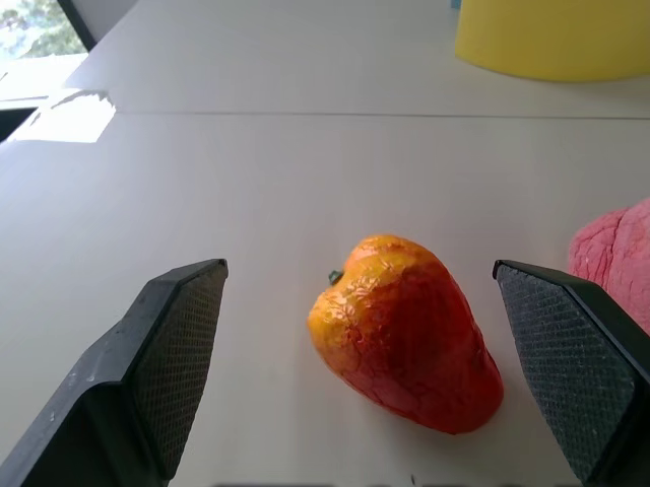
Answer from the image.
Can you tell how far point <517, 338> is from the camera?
9.4 cm
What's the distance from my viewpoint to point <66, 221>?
22.7 cm
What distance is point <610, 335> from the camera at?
6.2 cm
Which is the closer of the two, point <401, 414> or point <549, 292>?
point <549, 292>
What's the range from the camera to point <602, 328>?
6.4 cm
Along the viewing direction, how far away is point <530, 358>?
8.7 cm
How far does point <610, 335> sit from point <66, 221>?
25.6 cm
